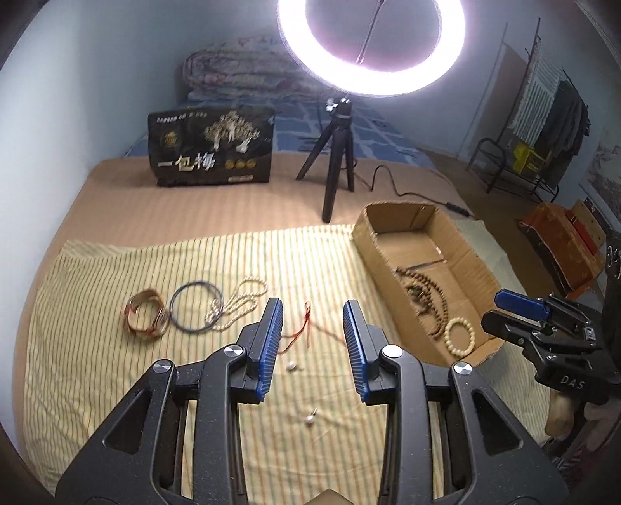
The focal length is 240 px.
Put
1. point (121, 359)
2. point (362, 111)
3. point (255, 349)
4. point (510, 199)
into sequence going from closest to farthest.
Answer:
1. point (255, 349)
2. point (121, 359)
3. point (362, 111)
4. point (510, 199)

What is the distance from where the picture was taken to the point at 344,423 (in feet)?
0.640

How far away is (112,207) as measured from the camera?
33.3 cm

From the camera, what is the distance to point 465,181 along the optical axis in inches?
59.98

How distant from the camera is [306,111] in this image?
0.878 m

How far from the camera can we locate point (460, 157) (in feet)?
6.066

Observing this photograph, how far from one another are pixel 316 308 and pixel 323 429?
147 millimetres

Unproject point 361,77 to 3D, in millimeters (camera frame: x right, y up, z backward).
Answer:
(73, 241, -277)

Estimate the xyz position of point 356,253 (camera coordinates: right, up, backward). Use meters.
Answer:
(0.069, -0.012, -0.360)

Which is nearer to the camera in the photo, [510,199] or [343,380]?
[343,380]

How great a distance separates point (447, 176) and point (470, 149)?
0.733 m

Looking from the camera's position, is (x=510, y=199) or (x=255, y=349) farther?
(x=510, y=199)

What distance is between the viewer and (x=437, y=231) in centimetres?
39.1

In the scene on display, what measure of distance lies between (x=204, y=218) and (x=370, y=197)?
32.6 cm

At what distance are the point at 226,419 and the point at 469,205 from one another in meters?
1.644

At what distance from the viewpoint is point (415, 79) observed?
0.261 metres

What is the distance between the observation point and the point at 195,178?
1.314ft
